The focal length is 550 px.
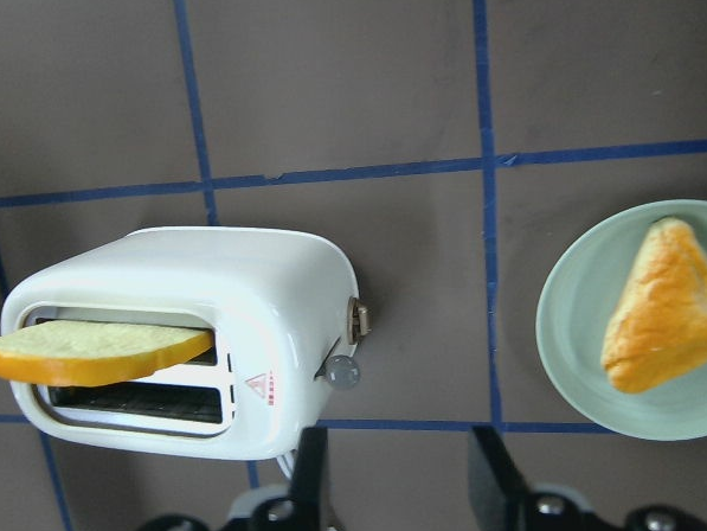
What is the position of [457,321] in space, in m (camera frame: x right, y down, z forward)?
(0.092, 0.050, 0.482)

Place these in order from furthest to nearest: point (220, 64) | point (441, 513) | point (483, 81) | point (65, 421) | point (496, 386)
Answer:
point (496, 386)
point (220, 64)
point (483, 81)
point (65, 421)
point (441, 513)

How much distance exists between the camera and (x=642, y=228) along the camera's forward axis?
425 millimetres

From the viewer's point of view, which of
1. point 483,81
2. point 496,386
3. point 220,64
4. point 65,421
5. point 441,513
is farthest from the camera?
point 496,386

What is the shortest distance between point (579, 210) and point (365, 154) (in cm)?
18.0

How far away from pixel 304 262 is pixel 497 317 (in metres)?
0.181

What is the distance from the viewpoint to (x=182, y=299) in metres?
0.342

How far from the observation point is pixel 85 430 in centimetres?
38.3

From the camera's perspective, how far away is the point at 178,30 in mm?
459

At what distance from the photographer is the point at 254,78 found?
45.8 centimetres

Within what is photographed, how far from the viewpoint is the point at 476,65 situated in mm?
422

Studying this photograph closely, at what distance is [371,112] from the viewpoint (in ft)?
1.468

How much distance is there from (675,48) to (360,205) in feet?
0.870

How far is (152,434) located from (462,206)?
0.291 metres

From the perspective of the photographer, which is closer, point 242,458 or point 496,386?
point 242,458

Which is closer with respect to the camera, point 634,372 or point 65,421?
point 65,421

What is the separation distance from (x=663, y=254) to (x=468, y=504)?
0.365 metres

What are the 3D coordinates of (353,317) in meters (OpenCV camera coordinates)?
(0.000, 0.042, 0.450)

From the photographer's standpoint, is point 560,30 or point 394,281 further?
point 394,281

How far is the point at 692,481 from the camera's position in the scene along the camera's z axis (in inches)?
18.81

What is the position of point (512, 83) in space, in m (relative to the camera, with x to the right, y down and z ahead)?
(0.123, -0.141, 0.421)

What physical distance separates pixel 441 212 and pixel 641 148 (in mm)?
160

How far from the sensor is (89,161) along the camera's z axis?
0.509m
